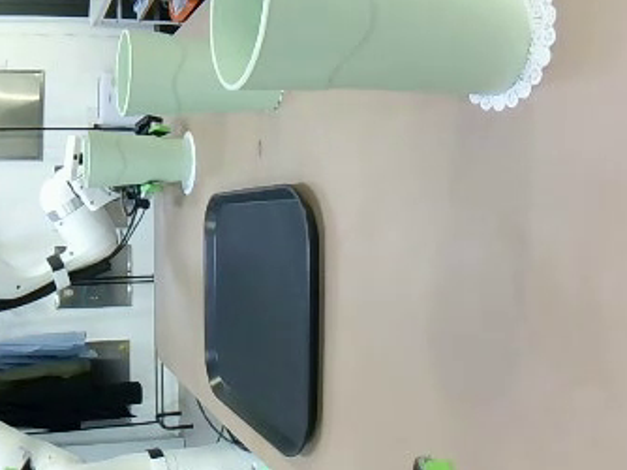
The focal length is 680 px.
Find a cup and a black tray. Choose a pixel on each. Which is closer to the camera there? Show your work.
Cup: pixel (314, 8), depth: about 27.8 cm
Black tray: pixel (259, 232), depth: about 73.0 cm
Comparison: 27.8 < 73.0
Closer: cup
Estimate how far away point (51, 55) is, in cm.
432.7
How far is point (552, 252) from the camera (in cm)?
32.4
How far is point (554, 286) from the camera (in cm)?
32.4
